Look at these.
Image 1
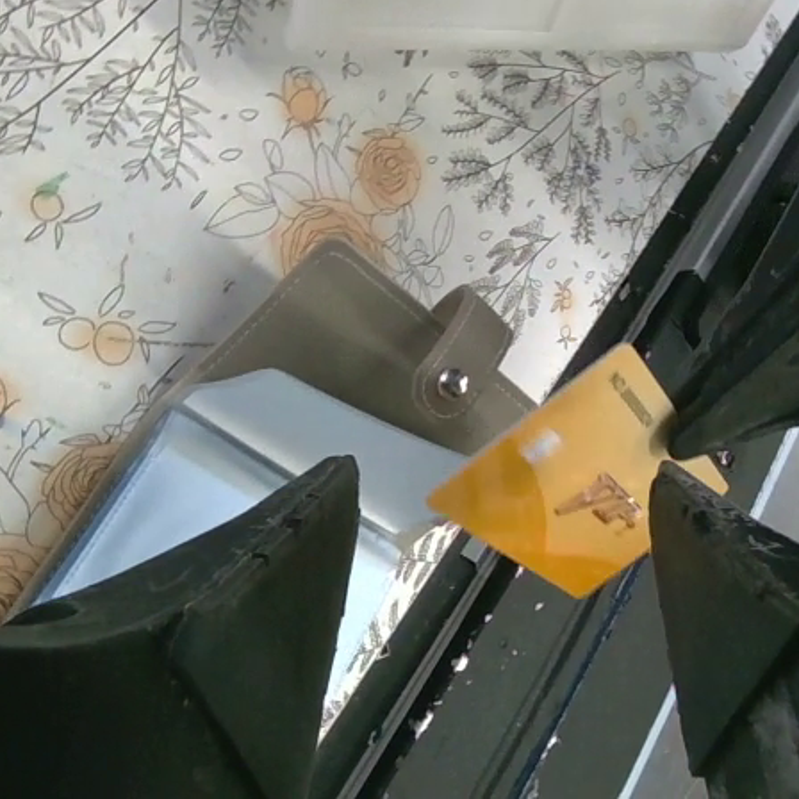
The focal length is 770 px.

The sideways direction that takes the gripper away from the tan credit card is left.
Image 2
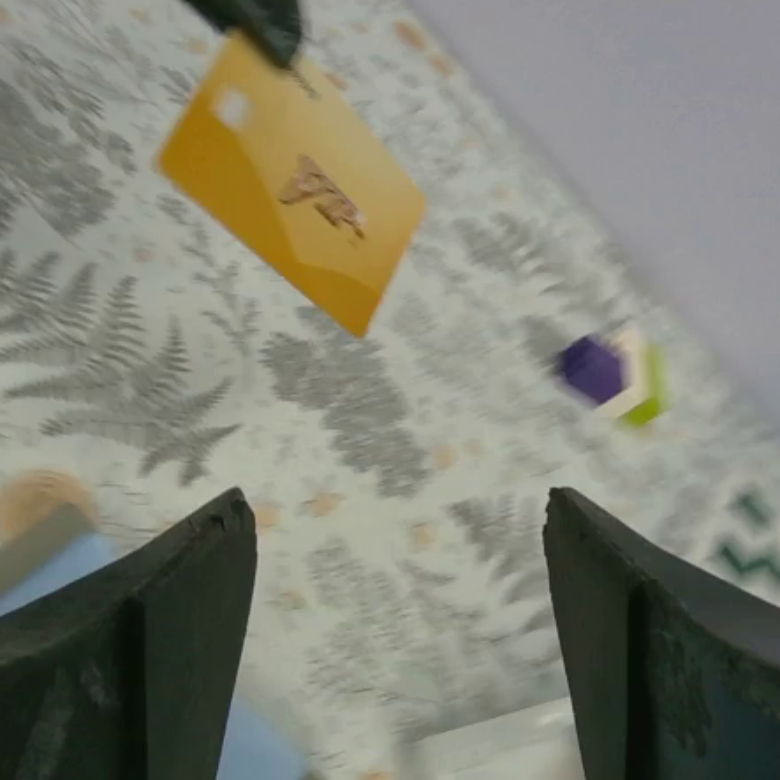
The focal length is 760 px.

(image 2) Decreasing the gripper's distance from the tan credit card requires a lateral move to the left.
